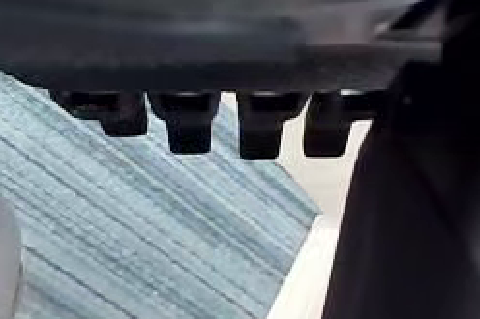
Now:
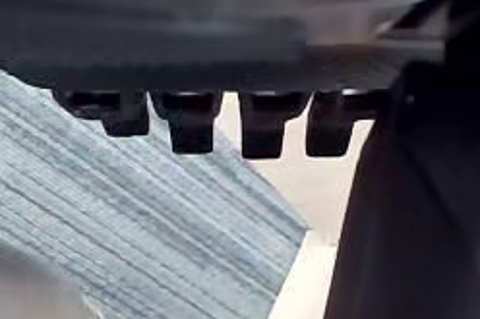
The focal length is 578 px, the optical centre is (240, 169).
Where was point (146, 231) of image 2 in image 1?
[159, 207]
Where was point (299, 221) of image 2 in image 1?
[309, 205]
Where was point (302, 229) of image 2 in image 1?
[313, 212]
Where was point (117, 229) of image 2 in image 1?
[131, 204]
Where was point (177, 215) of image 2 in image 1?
[190, 194]
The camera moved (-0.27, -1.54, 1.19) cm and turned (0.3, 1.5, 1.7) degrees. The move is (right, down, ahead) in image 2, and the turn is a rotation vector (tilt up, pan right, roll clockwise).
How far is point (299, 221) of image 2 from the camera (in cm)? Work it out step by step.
Same point in image 1: (309, 205)
Lens distortion: small
Without the rotation = (309, 205) rotated by (-0.3, -1.5, -1.7) degrees = (295, 206)
Disparity in y = 206 − 221 = -15 px
Pixels from centre = 206 − 169 = 37 px
Depth = (focal length × move down − pixels from centre × move ahead) / disparity = (578 × (-1.54) − 37 × 1.19) / (-15) = (-890.12 − 44.03) / (-15) = -934.15 / (-15) = 62.3 cm
